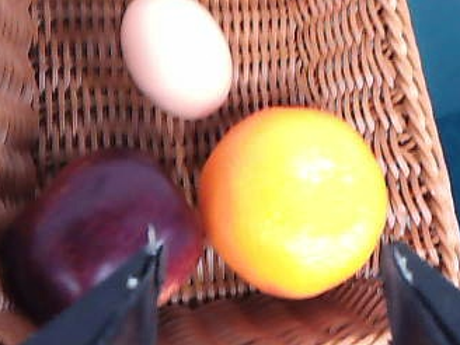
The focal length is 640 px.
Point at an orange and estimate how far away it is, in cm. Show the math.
Position in the image: (292, 181)
Edge pixels: (227, 132), (360, 265)
Size in the image = sqrt((360 - 227)^2 + (265 - 132)^2) = 188 px
Actual size ≈ 7.5 cm
Depth = focal length * actual size / size in the image = 640 * 7.5 / 188 = 25.5 cm
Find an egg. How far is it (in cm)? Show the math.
Position in the image: (176, 53)
Edge pixels: (131, 76), (221, 31)
Size in the image = sqrt((221 - 131)^2 + (76 - 31)^2) = 101 px
Actual size ≈ 4.3 cm
Depth = focal length * actual size / size in the image = 640 * 4.3 / 101 = 27.2 cm
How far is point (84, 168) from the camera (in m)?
0.23
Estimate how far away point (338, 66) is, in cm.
31.3
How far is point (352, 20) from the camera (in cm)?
30.8
